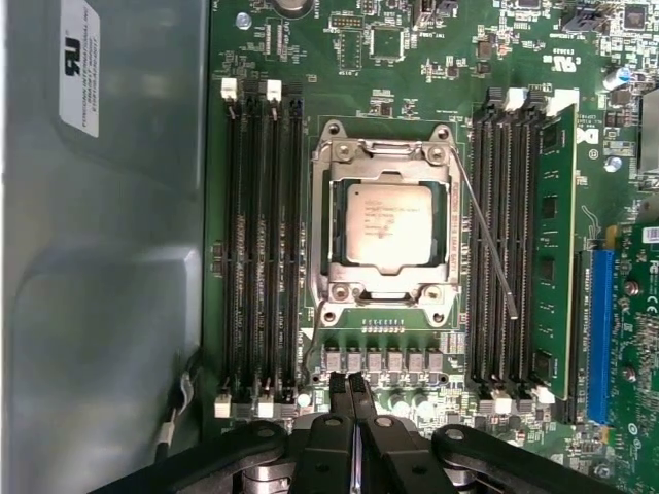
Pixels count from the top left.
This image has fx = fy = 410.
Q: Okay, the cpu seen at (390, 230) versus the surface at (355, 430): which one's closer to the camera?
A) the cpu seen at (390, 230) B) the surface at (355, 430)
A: B)
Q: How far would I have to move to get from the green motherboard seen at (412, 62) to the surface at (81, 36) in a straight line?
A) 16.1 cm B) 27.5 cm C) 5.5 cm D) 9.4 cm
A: A)
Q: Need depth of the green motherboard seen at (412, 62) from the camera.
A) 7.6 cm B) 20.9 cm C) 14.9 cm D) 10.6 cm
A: B)
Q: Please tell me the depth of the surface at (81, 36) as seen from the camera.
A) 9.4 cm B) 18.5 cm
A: A)
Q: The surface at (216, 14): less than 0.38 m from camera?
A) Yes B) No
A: A)
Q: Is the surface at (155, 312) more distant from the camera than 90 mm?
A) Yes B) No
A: A)
